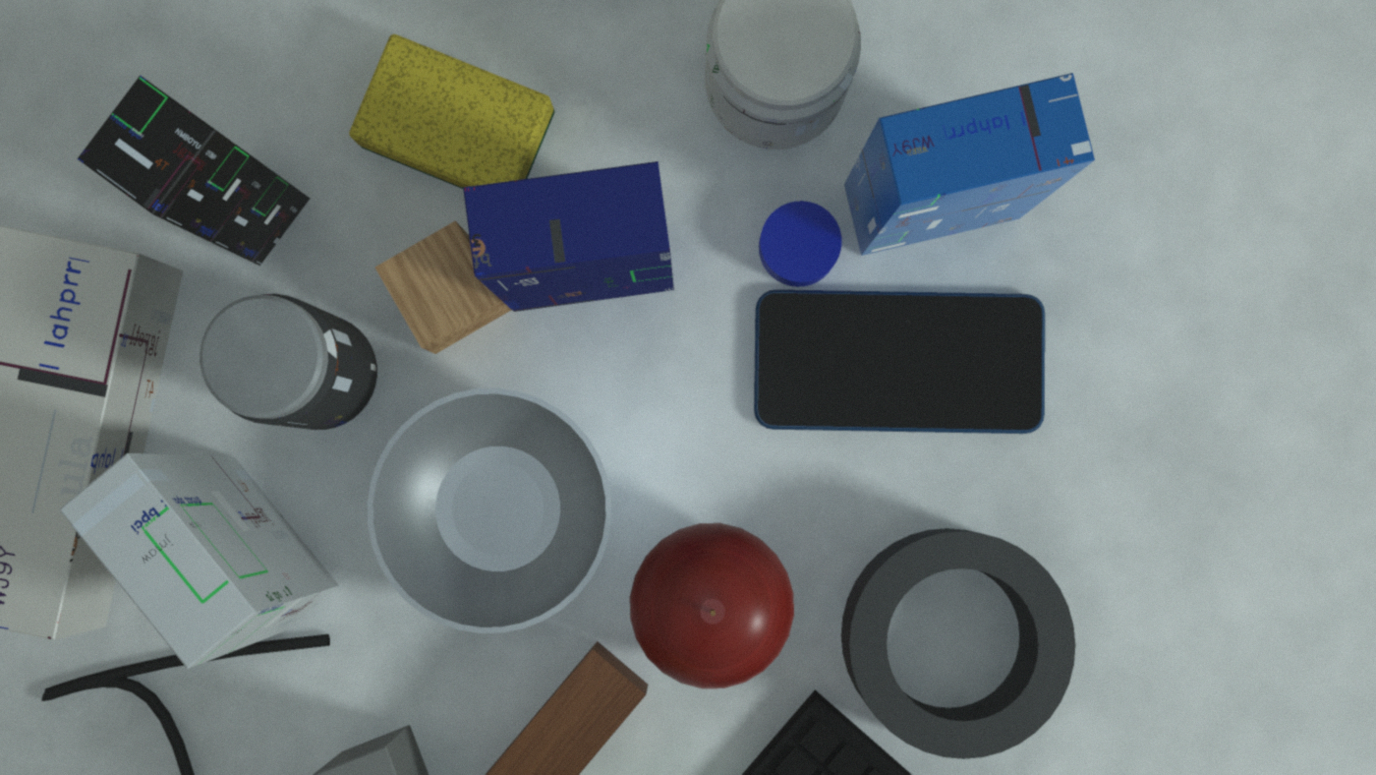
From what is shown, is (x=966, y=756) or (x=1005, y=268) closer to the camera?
(x=966, y=756)

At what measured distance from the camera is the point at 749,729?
0.87 m

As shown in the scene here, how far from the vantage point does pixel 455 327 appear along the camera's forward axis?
832 millimetres

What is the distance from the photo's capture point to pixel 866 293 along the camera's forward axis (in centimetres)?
87.2

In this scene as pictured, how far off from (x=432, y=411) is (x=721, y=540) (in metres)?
0.16

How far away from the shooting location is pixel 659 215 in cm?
72.0

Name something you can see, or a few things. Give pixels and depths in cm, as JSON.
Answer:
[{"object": "sponge", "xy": [450, 117], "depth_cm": 85.5}]

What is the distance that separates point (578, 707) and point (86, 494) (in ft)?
0.86

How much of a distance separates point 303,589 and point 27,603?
0.443 ft

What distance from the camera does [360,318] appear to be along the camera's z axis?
880 millimetres

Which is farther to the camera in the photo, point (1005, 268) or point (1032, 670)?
point (1005, 268)

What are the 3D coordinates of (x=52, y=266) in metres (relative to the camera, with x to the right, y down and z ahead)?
(-0.314, -0.060, 0.810)

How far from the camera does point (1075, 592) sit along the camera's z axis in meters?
0.87

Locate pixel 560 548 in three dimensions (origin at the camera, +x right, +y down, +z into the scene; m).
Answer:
(-0.067, 0.085, 0.864)

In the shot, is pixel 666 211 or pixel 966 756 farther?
pixel 666 211

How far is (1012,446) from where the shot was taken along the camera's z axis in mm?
876

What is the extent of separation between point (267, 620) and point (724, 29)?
35.3cm

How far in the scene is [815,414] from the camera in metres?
0.87
